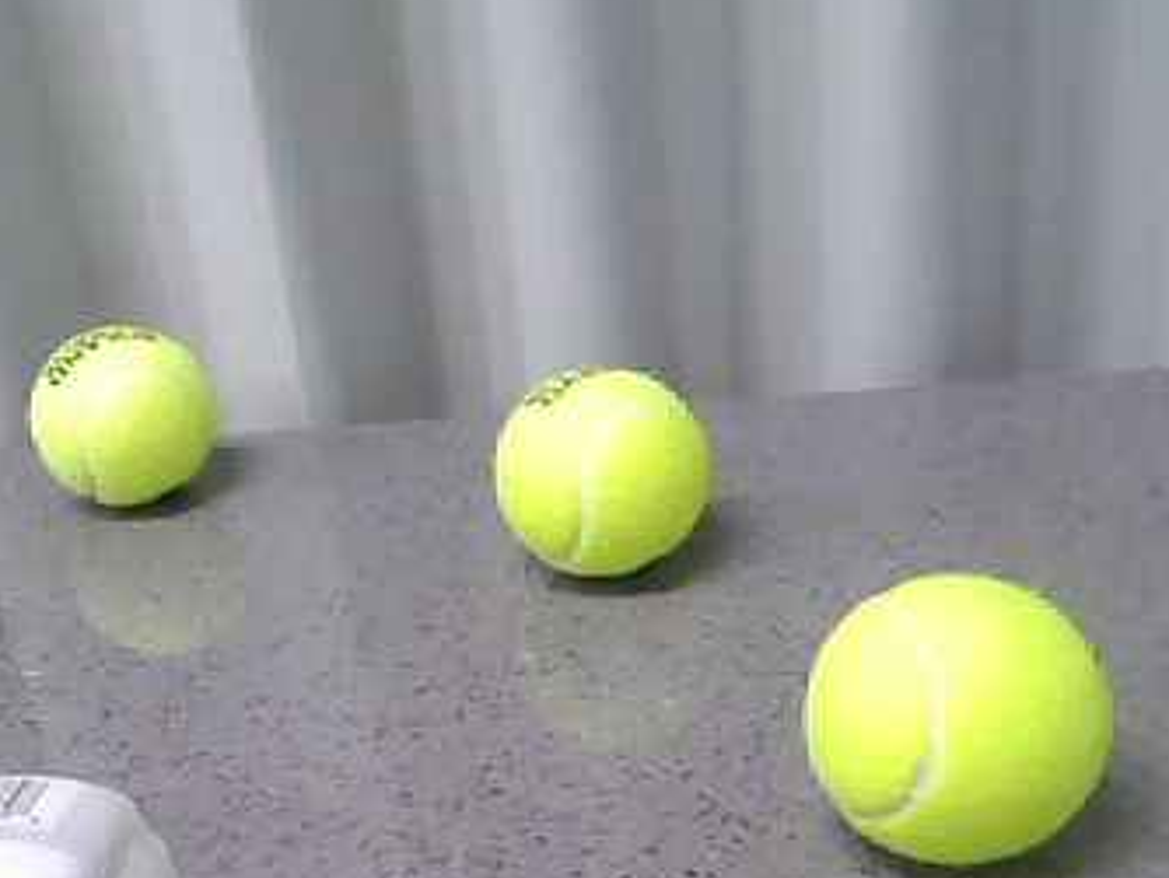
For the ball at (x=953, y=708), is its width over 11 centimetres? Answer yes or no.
no

